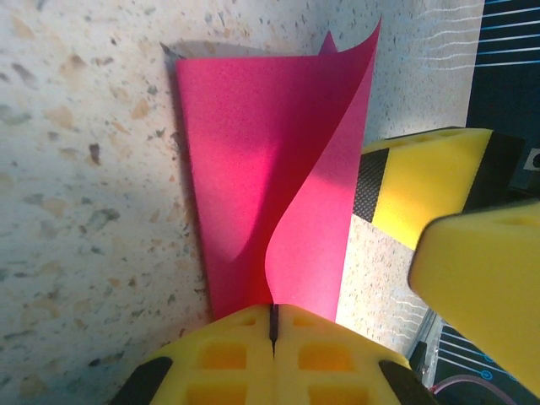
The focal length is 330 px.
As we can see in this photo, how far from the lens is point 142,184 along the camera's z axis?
66 millimetres

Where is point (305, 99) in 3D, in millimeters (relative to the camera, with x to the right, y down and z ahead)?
(10, -30, 95)

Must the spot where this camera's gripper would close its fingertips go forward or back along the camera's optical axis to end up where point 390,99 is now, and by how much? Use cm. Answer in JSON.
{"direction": "forward", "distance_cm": 9.3}

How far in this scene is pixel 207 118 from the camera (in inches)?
2.86

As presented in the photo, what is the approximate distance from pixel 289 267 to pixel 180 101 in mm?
59

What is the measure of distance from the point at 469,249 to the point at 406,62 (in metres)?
0.178

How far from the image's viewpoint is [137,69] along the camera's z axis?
6.2cm

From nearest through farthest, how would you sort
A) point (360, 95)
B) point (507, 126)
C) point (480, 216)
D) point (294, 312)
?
point (480, 216)
point (294, 312)
point (360, 95)
point (507, 126)

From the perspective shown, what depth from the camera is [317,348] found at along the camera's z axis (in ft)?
0.227

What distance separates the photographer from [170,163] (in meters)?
0.071

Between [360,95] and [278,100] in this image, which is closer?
[278,100]

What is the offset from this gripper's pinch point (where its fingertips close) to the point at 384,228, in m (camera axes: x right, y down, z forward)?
(0.045, -0.024, 0.039)

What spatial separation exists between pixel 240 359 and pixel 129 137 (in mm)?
51

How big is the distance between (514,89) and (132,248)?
63.8 centimetres

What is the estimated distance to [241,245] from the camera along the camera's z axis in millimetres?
88

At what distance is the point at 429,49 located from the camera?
0.794 feet

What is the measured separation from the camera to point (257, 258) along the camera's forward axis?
9.3 centimetres

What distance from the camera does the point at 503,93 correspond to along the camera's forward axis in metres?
0.522

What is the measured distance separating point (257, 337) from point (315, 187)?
5.0 cm

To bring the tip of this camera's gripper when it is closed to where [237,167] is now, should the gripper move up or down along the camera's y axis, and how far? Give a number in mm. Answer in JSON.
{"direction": "up", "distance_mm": 43}

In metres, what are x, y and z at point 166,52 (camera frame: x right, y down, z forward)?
(-0.021, -0.030, 0.066)

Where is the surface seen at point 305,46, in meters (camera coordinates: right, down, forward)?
(0.011, -0.051, 0.107)

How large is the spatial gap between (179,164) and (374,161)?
0.079 m

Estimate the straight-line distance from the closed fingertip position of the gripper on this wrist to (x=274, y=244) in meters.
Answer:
0.022

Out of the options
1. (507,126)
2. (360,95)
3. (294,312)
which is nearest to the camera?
(294,312)

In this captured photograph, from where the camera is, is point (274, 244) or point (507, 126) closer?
point (274, 244)

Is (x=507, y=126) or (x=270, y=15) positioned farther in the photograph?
(x=507, y=126)
